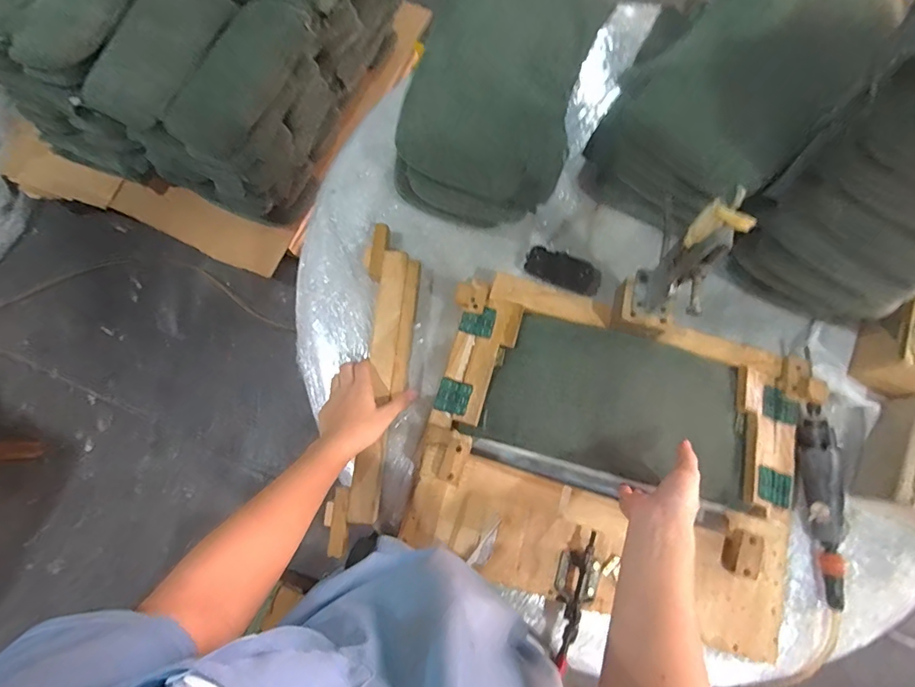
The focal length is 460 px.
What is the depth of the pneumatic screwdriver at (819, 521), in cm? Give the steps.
Opposite edges: (811, 403), (835, 611)
True size across the line of sight ≈ 30.2 cm
Apparent size = √((835 - 811)² + (611 - 403)²) = 209 px
Distance from the camera = focal length × true size / apparent size = 460 × 30.2 / 209 = 66.5 cm
